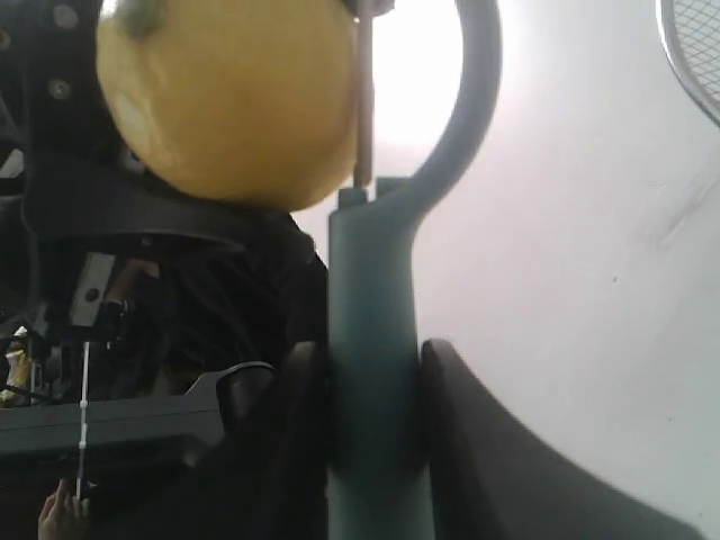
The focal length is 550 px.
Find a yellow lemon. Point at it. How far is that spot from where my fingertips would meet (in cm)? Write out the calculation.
Where the fingertips would meet: pixel (365, 401), depth ~ 12.0 cm
Yellow lemon: pixel (231, 95), depth ~ 10.0 cm
Ahead = object depth - fingertip depth = 10.0 - 12.0 = -2.0 cm
Right of the fingertips ~ -2.4 cm
Down from the fingertips ~ -6.1 cm
Straight-line distance = sqrt(ahead**2 + right**2 + down**2) = sqrt((-2.0)**2 + (-2.4)**2 + (-6.1)**2) = 6.9 cm
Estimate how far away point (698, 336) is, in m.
0.303
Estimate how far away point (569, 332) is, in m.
0.376
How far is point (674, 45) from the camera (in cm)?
28.6
